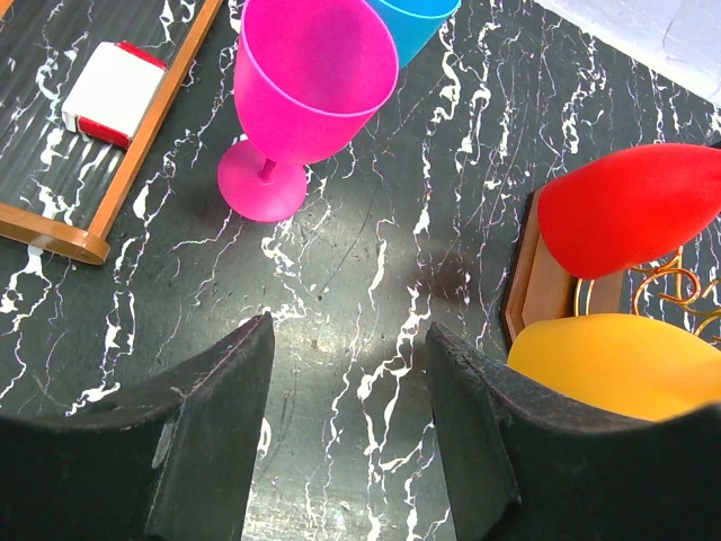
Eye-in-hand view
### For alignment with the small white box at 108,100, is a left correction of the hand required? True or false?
true

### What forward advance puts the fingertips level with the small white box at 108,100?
Roughly 216 millimetres ahead of the tips.

